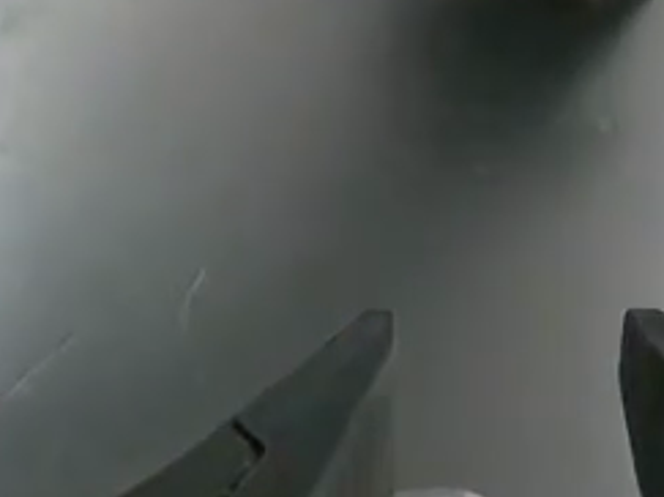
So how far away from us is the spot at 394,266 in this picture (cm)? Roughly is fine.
Somewhere near 31 centimeters.
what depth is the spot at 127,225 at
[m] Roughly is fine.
It's about 0.28 meters away.
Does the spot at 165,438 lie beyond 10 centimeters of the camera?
Yes
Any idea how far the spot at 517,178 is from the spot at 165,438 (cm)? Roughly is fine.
Best guess: 15 centimeters.
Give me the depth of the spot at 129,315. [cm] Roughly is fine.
Depth: 28 centimeters.
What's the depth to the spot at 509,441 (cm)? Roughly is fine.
Approximately 31 centimeters.
